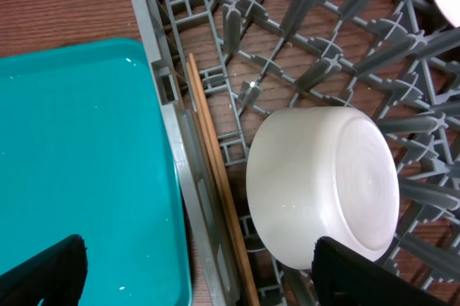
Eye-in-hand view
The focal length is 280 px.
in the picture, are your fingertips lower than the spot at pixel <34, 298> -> No.
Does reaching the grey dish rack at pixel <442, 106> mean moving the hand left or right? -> Hmm, right.
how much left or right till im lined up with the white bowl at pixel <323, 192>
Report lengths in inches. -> About 2.5in to the right.
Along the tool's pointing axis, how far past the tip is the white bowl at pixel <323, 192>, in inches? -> 2.0in in the pointing direction.
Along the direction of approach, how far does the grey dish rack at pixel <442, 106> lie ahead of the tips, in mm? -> 154mm more.
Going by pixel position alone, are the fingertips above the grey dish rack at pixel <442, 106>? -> No.
